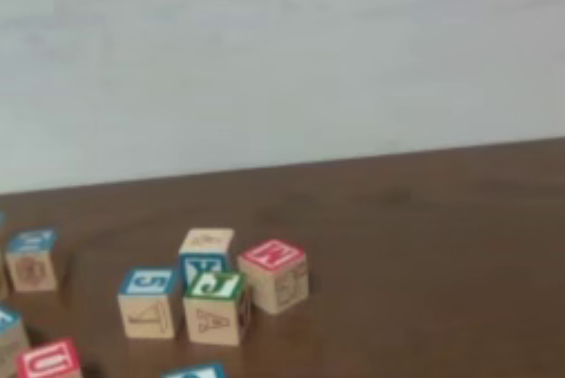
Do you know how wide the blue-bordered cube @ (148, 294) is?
roughly 33 mm
